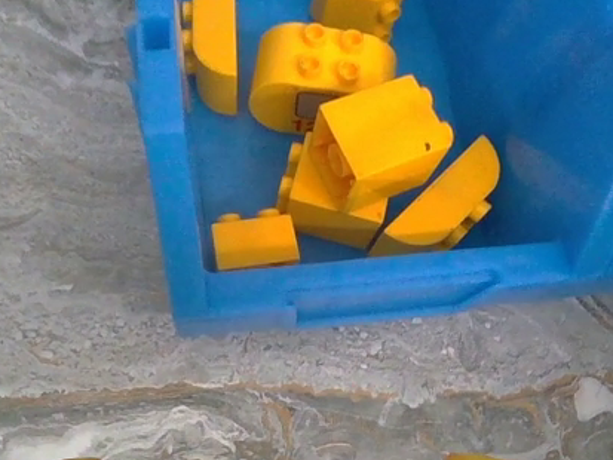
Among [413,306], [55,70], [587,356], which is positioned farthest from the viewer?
[55,70]

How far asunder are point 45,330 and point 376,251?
0.142 m

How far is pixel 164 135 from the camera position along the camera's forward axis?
150 millimetres

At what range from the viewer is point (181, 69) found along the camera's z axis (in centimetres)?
17.0

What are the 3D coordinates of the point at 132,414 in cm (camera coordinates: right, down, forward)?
(-7.0, 7.4, 22.5)

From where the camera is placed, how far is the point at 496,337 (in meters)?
0.257

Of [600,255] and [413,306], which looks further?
[413,306]

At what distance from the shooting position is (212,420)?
0.750ft

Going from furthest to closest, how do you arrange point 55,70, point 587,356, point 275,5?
point 275,5 → point 55,70 → point 587,356

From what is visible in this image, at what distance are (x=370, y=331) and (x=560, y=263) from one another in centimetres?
8.1

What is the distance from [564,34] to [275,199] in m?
0.128

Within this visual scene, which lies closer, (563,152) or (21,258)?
(563,152)

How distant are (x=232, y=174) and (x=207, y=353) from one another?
0.083m

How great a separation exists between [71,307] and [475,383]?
0.174m

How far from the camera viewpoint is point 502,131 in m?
0.250

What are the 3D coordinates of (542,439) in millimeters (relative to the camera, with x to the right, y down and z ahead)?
(98, 87, 243)

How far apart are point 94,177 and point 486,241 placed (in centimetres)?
17.8

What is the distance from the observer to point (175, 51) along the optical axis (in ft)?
0.524

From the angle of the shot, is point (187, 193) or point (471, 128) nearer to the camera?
point (187, 193)

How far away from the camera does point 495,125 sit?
0.256 meters

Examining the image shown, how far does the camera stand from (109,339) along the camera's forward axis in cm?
23.6

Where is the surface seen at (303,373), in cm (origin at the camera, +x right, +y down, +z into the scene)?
(-0.1, 6.0, 24.1)

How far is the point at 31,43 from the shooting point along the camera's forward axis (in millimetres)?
286
